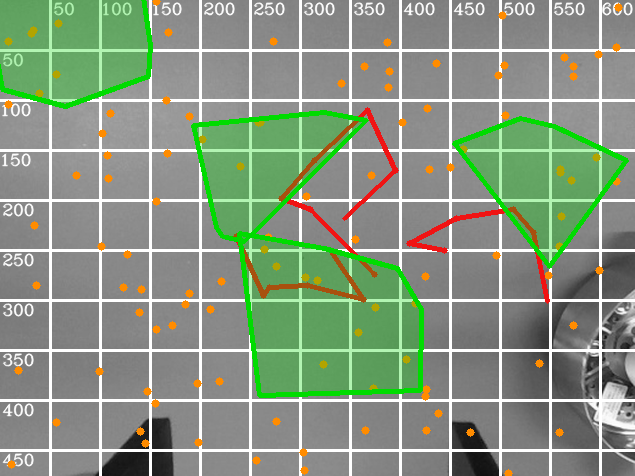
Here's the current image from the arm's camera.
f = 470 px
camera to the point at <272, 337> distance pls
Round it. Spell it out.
Twenty-three inches.
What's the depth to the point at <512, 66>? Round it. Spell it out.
Twenty inches.
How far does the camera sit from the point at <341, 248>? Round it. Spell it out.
Twenty-two inches.
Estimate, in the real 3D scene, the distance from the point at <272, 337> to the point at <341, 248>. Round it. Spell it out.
Five inches.
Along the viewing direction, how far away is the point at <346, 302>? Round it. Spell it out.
Twenty-two inches.
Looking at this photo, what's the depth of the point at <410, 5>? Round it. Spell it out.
Twenty inches.
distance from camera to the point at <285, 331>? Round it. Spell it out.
Twenty-three inches.
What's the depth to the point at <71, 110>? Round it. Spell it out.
Twenty-two inches.
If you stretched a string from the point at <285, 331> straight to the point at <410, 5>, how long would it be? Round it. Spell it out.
Sixteen inches.
